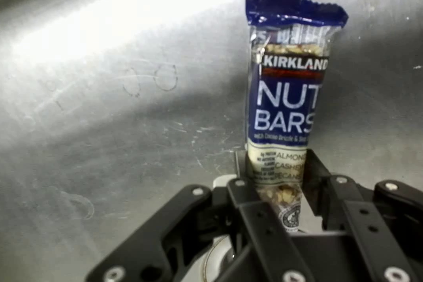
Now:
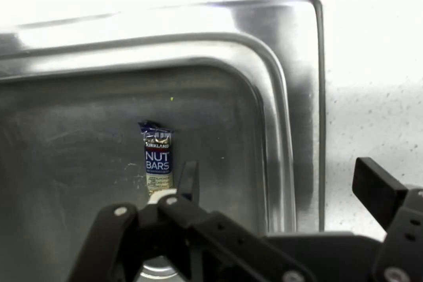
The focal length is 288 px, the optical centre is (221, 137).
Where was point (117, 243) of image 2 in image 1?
on the gripper
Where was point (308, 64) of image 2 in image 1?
out of view
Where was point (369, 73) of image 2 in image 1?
out of view
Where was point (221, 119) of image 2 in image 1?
out of view
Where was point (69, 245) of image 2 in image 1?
out of view
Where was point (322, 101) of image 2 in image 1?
out of view
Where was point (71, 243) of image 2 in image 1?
out of view
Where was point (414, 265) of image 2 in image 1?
on the gripper
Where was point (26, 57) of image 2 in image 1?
out of view
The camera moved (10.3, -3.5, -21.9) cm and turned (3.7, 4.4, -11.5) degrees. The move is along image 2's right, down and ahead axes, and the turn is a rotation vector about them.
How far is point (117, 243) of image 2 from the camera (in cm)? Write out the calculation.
In image 1: it moves with the camera, so can't triangulate
Depth by eye ≈ 8.9 cm
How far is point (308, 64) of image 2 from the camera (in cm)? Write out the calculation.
In image 1: out of view, so can't triangulate
Depth by eye ≈ 22.6 cm
